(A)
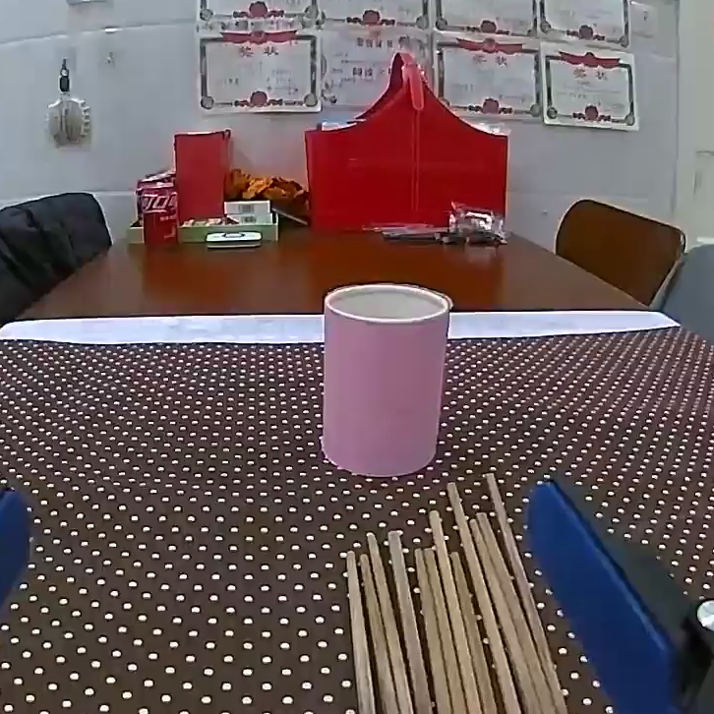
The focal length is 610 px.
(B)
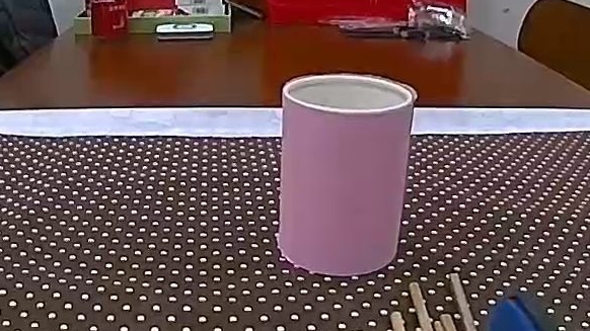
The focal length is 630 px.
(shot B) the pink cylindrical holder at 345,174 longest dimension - 13 centimetres.
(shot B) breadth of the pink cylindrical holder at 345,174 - 8 centimetres.
